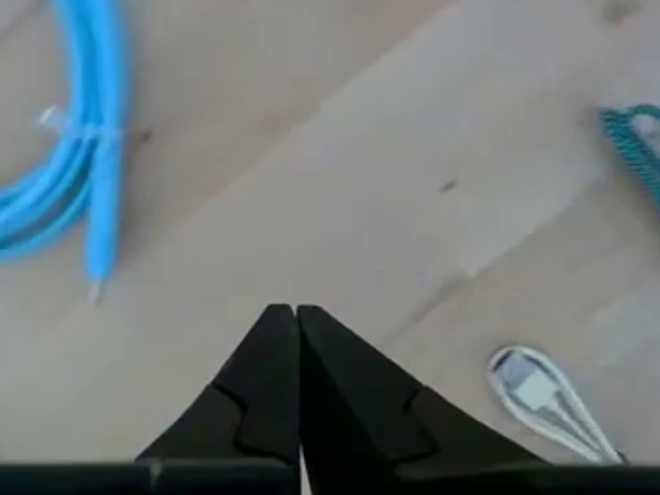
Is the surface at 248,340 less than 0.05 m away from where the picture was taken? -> No
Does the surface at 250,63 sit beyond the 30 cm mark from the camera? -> No
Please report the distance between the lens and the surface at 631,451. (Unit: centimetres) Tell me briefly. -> The camera sees the surface at 631,451 at a depth of 31.1 cm.
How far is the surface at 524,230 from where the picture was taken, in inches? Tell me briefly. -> In this image, the depth of the surface at 524,230 is roughly 10.6 in.
